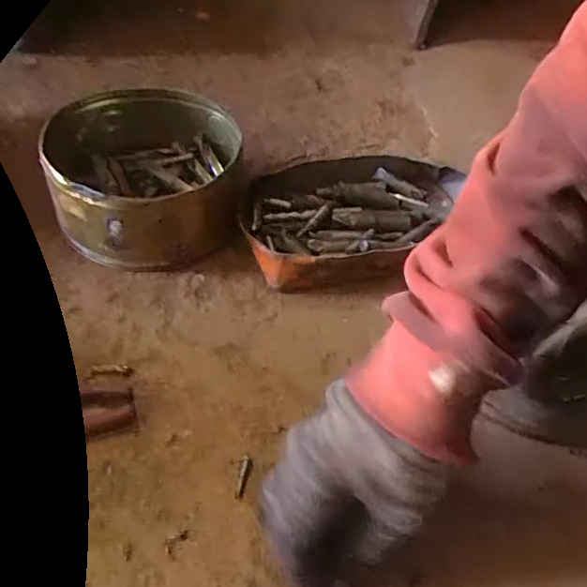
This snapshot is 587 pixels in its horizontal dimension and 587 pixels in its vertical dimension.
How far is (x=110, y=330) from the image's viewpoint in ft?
1.47

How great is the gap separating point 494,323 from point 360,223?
0.954 ft

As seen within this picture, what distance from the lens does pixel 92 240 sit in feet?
1.56

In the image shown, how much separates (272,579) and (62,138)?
40.4cm

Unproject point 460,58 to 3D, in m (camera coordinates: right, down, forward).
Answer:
(0.268, -0.376, 0.854)

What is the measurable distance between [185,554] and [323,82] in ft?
2.06

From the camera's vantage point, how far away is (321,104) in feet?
2.39

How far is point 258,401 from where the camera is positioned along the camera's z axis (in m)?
0.43

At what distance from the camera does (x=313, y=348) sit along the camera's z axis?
0.47m

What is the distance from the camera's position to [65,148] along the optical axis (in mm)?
491

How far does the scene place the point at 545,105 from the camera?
0.801 feet

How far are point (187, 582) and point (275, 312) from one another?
0.23 meters

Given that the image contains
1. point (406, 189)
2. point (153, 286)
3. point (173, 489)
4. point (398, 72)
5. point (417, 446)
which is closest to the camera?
point (417, 446)

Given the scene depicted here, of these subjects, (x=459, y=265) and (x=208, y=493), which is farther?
(x=208, y=493)

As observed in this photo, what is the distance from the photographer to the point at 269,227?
1.745 feet

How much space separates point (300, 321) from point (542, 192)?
0.27m

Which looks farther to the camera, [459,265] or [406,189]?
[406,189]

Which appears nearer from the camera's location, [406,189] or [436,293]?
[436,293]

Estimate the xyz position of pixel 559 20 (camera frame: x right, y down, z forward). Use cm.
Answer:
(46.2, -47.5, 92.6)

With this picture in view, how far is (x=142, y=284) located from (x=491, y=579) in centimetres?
35.7

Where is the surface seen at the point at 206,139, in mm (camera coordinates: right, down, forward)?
(-92, -164, 568)

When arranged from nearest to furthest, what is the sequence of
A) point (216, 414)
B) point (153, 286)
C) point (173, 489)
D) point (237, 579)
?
point (237, 579) → point (173, 489) → point (216, 414) → point (153, 286)

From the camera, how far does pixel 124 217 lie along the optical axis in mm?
446
